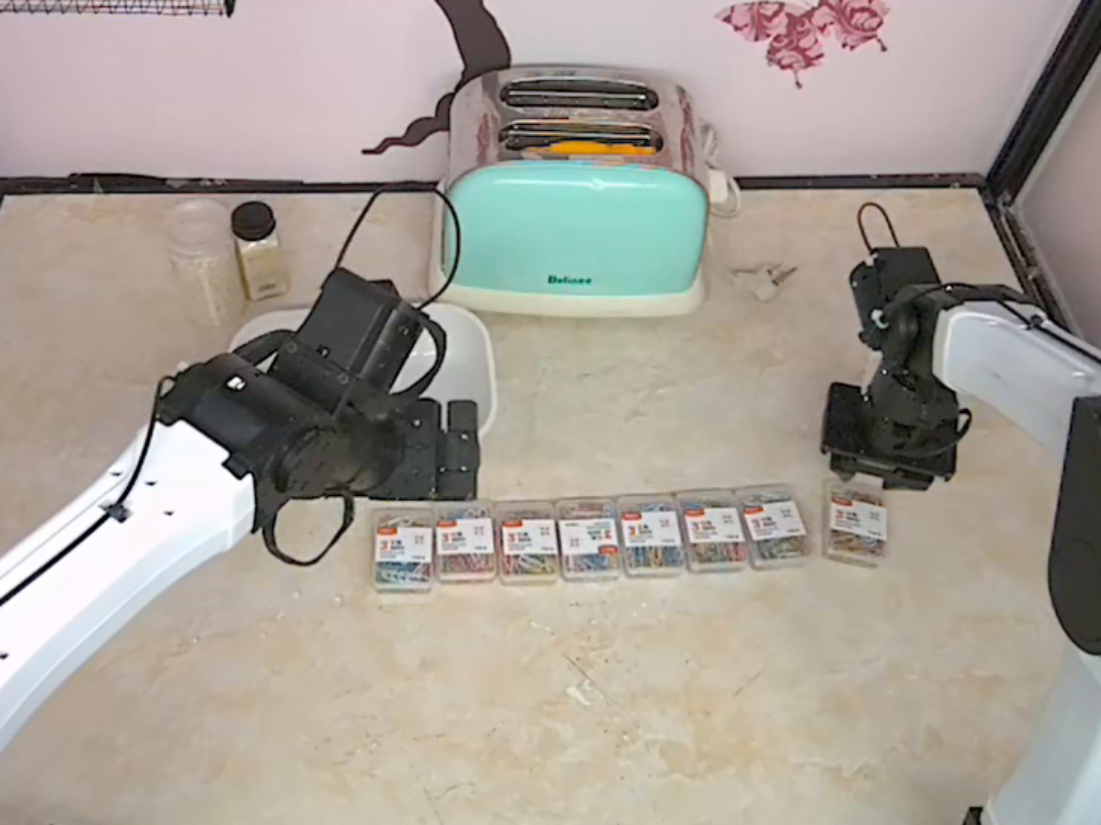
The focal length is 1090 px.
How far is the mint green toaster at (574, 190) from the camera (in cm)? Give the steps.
Edges: (441, 190), (706, 190)
Real span ≈ 24.4 cm
Apparent span = 706 − 441 = 265 px
Distance from the camera = focal length × real span ÷ apparent span = 1090 × 24.4 ÷ 265 = 100.4 cm
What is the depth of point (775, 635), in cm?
91.1
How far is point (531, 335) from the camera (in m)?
1.11
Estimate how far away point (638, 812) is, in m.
0.82
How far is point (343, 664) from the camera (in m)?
0.89
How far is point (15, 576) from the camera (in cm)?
47.0
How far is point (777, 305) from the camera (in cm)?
112.4
